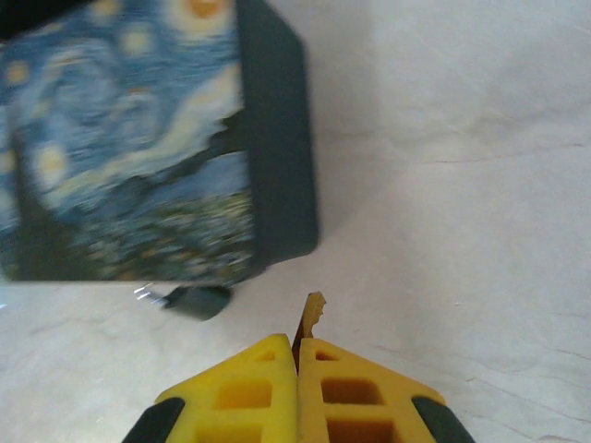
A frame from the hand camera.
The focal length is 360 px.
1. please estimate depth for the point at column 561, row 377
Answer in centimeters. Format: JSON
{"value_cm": 15.6}
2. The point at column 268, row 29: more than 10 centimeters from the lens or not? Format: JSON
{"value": true}
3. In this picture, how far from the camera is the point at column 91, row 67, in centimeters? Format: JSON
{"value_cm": 16.1}
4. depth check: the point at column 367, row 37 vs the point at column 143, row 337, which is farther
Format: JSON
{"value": "point at column 143, row 337"}
